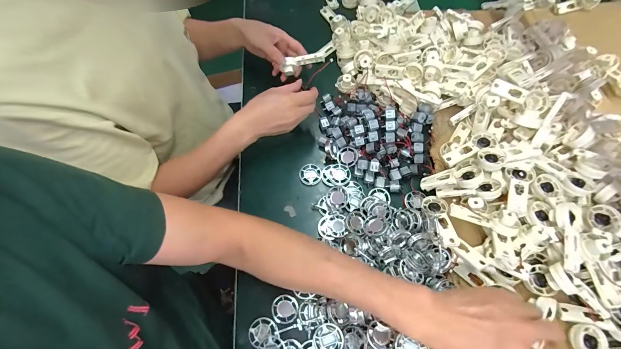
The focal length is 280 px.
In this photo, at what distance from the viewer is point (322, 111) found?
581 millimetres

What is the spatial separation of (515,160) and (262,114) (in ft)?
1.329

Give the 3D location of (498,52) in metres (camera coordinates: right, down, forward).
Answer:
(0.357, -0.232, 0.536)

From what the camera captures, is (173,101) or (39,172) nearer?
(39,172)

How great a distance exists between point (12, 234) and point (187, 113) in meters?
0.355

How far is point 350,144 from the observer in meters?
0.528

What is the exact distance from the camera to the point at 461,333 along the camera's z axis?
0.304 m

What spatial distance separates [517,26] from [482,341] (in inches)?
26.01

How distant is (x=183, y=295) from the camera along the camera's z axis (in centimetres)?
46.2

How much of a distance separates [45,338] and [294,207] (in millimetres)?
349

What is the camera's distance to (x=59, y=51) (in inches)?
12.18

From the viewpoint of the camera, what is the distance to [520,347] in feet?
0.940

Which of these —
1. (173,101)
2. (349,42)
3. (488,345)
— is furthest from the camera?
(349,42)

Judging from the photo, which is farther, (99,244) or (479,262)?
(479,262)

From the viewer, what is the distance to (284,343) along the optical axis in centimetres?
40.2

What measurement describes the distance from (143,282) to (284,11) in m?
0.706

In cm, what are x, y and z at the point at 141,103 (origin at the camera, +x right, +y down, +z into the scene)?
(-24.5, -10.3, 40.9)

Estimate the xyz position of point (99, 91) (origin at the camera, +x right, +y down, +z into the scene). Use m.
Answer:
(-0.260, -0.103, 0.349)

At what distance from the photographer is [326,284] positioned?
0.350 metres

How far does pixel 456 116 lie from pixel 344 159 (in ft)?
0.738

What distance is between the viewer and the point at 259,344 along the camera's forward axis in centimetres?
40.0

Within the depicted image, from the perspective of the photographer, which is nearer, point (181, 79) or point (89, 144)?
point (89, 144)

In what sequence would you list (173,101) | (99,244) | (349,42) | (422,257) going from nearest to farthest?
(99,244) → (422,257) → (173,101) → (349,42)
